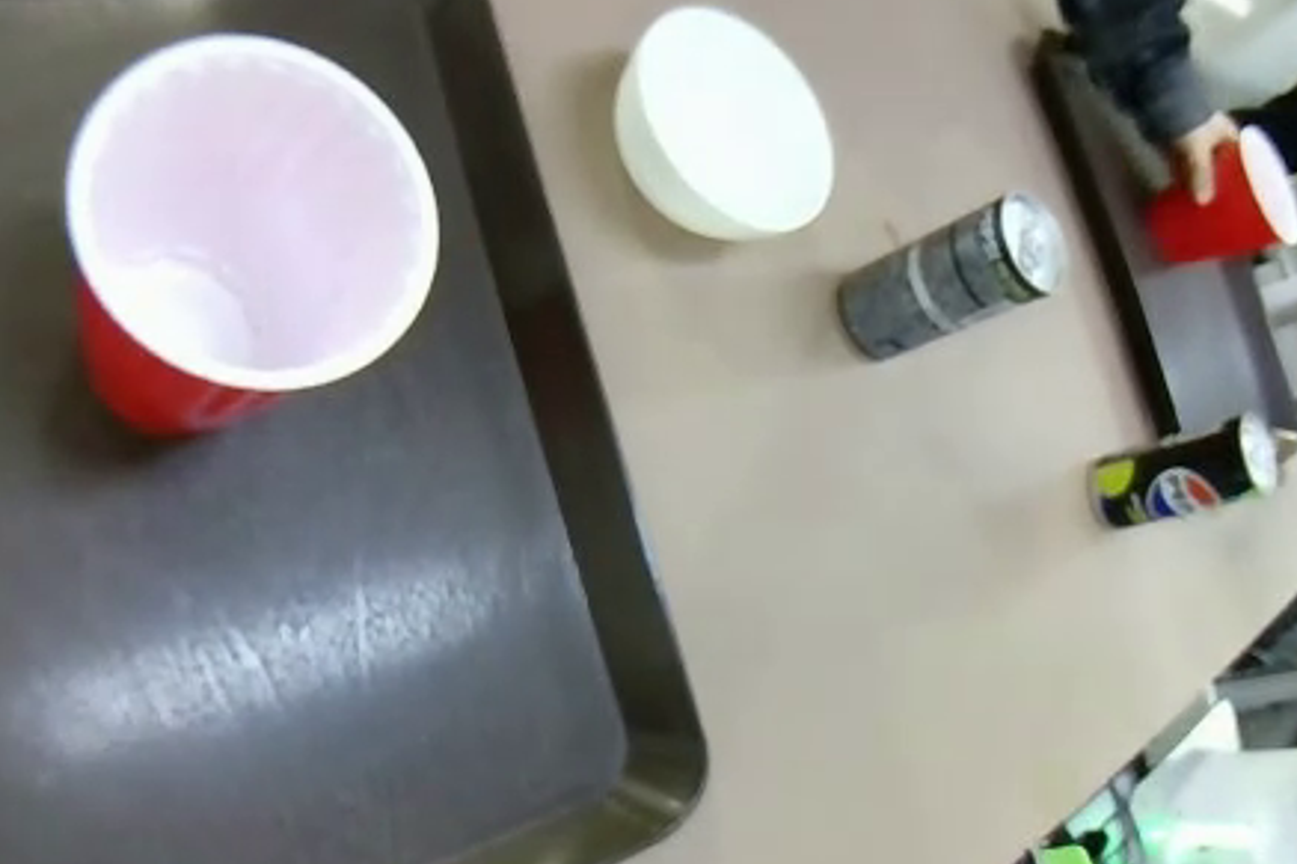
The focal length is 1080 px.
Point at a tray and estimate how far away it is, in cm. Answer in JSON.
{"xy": [212, 696], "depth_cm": 33.5}
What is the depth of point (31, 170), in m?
0.318
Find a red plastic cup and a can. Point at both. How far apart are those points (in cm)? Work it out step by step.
Red plastic cup: at (250, 206), depth ~ 31.0 cm
Can: at (995, 259), depth ~ 49.2 cm
Difference across the image ~ 28.9 cm
Depth difference = 49.2 - 31.0 = 18.2 cm
Total distance = sqrt(difference across the image**2 + depth difference**2) = sqrt(28.9**2 + 18.2**2) = 34.2 cm
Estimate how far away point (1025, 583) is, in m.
0.632
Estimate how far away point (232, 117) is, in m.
0.275
